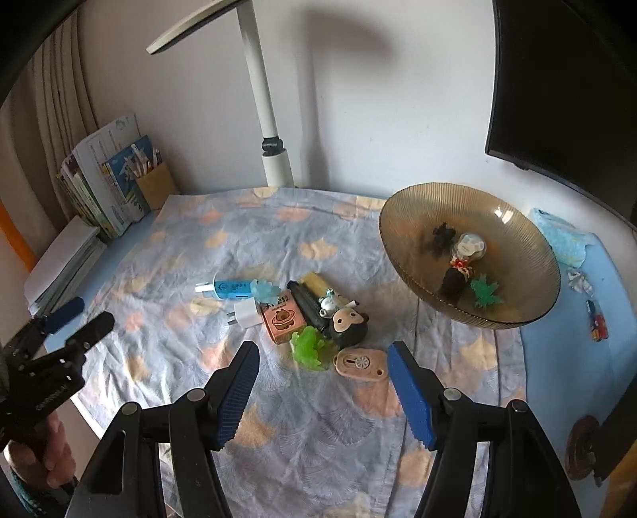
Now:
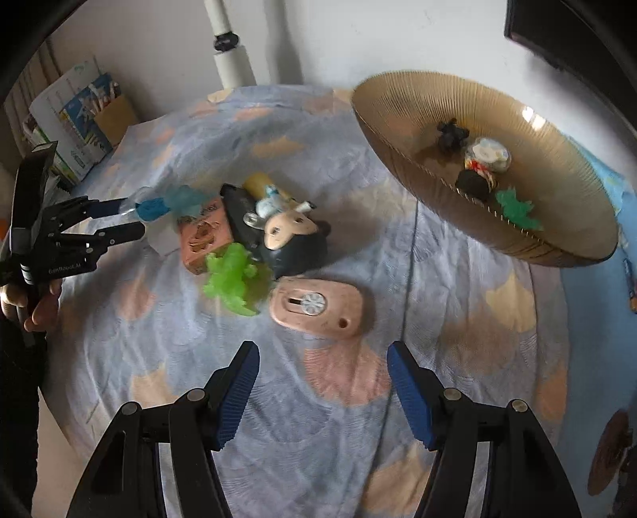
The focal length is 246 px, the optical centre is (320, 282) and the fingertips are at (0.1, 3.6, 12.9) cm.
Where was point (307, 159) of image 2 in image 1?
[343, 261]
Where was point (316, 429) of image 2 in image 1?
[366, 433]
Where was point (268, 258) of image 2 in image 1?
[334, 336]
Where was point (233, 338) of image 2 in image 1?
[310, 385]
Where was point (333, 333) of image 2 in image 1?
[374, 378]
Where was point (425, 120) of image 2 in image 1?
[425, 224]
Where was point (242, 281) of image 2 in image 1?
[314, 349]
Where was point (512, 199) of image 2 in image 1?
[482, 285]
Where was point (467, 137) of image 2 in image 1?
[454, 236]
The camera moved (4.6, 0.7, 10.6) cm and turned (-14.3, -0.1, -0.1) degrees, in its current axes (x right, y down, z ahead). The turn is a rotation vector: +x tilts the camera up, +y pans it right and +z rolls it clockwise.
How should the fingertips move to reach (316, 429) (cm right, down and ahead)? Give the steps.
Match in image 1: (366, 433)
Lens distortion: too large to triangulate
Estimated depth: about 11.9 cm
Right of the camera: about -0.3 cm
Down from the camera: about 8.1 cm
From the fingertips = (right, down, depth) - fingertips = (-0.3, 8.1, 11.9) - (0.1, 3.6, 12.9) = (-0.4, 4.5, -1.0) cm
Is that point where the fingertips would close? no
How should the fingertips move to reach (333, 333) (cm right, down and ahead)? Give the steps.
Match in image 1: (374, 378)
Lens distortion: too large to triangulate
Estimated depth: about 13.5 cm
Right of the camera = (x - centre x) * depth / focal length = (333 - 320) * 13.5 / 246 = 0.7 cm
Down from the camera = (y - centre y) * depth / focal length = (333 - 282) * 13.5 / 246 = 2.8 cm
From the fingertips = (right, down, depth) - fingertips = (0.7, 2.8, 13.5) - (0.1, 3.6, 12.9) = (0.6, -0.8, 0.6) cm
Is that point where the fingertips would close? maybe
